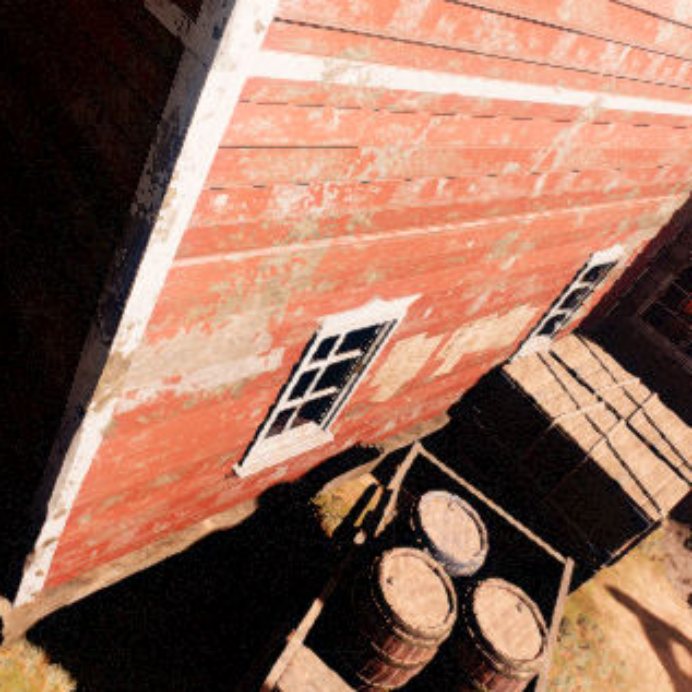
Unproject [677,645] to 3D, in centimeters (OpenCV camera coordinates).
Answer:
(373, 330, 892)

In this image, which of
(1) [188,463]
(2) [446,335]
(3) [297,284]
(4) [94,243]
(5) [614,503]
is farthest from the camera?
(5) [614,503]

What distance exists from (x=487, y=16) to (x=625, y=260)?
5.87 metres

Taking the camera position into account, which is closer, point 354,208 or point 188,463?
point 354,208

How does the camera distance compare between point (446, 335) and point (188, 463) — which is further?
point (446, 335)

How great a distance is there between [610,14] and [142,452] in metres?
3.80

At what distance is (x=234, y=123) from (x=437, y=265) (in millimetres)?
2608

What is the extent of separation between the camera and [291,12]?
2431 millimetres

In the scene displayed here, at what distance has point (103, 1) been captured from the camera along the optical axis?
2.80 metres

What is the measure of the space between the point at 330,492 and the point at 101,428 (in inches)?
182

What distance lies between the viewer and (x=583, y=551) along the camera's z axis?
25.9 feet

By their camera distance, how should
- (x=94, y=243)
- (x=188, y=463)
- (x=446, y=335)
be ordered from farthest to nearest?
(x=446, y=335) → (x=188, y=463) → (x=94, y=243)

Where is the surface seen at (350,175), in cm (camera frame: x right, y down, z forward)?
(1, -88, 348)

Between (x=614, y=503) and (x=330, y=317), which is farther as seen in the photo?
(x=614, y=503)

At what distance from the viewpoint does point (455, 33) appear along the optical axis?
3.16 m

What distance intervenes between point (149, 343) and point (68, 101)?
4.11 feet

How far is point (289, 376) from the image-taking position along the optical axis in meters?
4.81

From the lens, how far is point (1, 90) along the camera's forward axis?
3.61 m

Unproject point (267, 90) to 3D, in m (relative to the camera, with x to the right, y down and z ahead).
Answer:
(-0.32, -1.03, 2.66)

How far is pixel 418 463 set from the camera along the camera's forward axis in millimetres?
6757

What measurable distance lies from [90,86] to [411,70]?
149cm

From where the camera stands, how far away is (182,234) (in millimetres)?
2952

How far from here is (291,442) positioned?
576 centimetres
